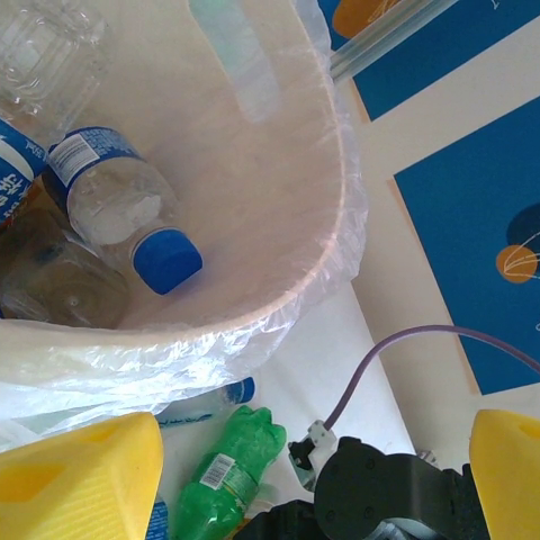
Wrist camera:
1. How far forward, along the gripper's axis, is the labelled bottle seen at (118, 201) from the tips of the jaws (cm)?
roughly 15.7 centimeters
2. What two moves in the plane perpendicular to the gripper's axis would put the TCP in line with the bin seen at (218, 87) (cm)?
left: 5.6 centimeters, up: 5.6 centimeters
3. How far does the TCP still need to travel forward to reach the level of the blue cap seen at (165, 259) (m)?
roughly 0.127 meters
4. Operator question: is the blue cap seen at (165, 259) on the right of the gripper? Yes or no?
no
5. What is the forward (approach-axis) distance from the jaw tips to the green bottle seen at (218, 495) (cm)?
roughly 18.5 centimeters
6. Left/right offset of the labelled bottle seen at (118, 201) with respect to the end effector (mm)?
left: 103 millimeters
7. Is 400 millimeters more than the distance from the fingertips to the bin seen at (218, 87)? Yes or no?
yes
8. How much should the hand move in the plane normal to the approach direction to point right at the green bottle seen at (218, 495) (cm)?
left: 7.9 centimeters, down: 26.5 centimeters
